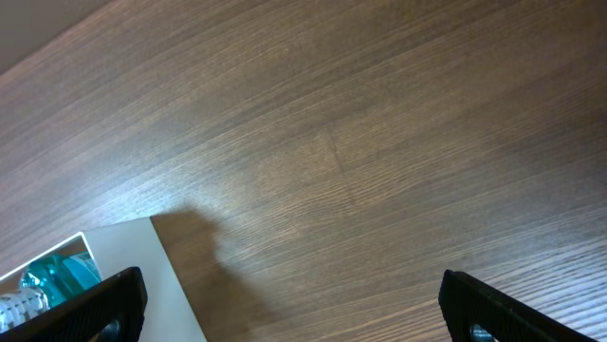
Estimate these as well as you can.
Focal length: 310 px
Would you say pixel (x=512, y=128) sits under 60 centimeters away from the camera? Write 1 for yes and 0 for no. 1
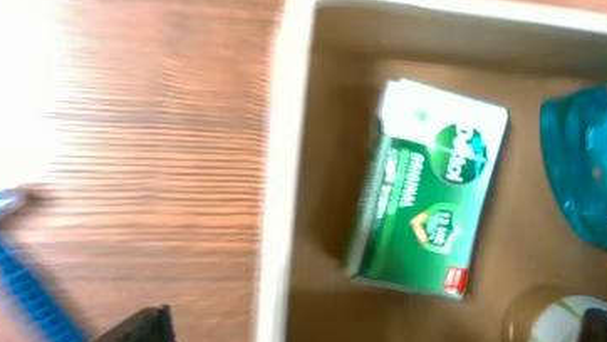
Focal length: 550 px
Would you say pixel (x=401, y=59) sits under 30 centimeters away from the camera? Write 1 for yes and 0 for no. 1
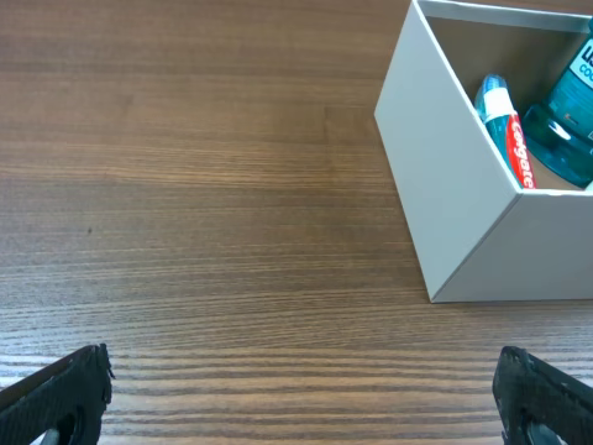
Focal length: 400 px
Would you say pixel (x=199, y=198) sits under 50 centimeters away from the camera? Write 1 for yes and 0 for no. 1
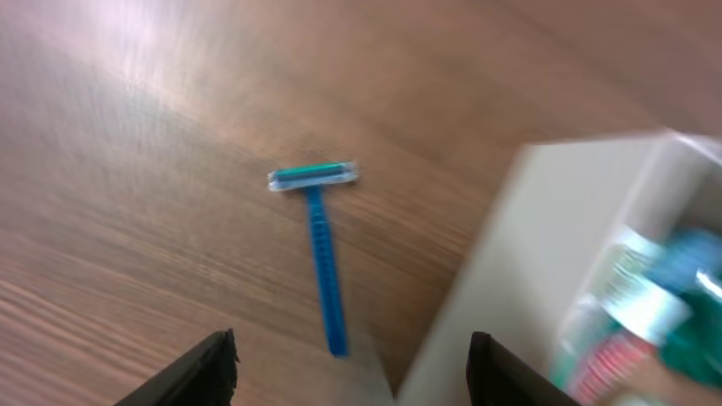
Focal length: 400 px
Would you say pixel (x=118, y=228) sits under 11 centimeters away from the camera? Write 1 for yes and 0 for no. 0
